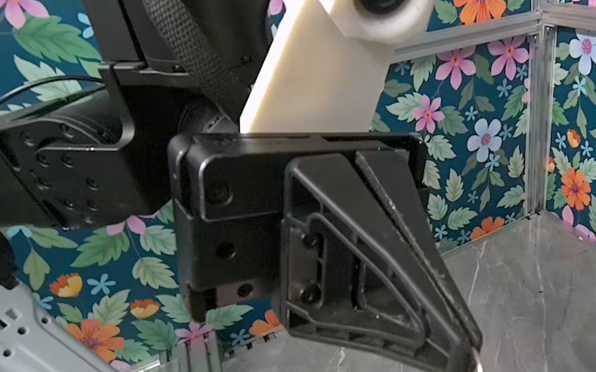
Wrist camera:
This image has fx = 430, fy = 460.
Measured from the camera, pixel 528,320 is 61.4 centimetres away.
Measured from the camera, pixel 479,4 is 73.6 centimetres away.
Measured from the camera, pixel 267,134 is 17.2 centimetres away.
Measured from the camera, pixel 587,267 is 66.9 centimetres away.
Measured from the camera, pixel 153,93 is 24.1 centimetres away.
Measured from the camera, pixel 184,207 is 15.6 centimetres away.
